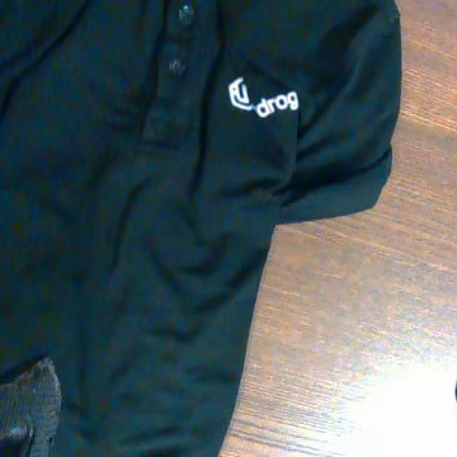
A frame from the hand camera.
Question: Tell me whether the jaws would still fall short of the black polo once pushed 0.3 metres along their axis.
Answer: no

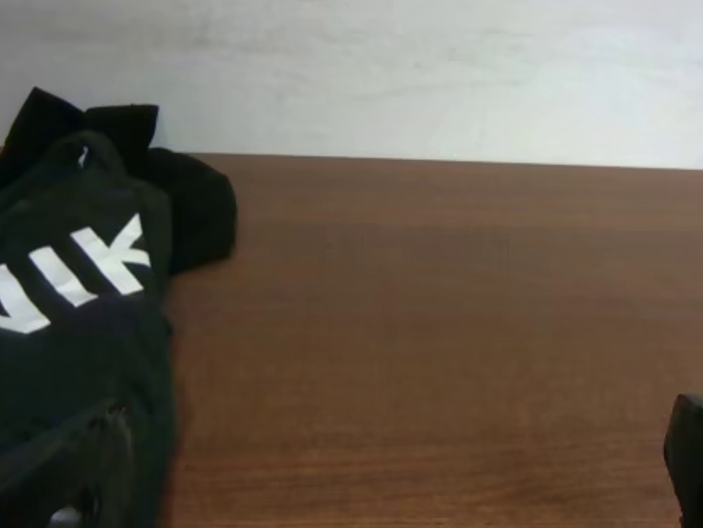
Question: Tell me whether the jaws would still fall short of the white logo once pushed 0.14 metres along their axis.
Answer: yes

